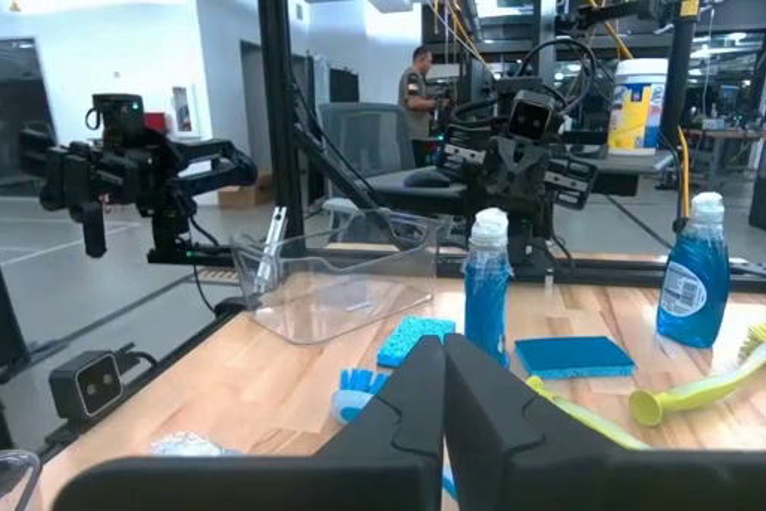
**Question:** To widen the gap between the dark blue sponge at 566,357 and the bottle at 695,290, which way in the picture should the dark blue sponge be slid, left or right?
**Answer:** left

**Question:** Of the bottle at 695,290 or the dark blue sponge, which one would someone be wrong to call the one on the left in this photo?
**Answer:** the bottle

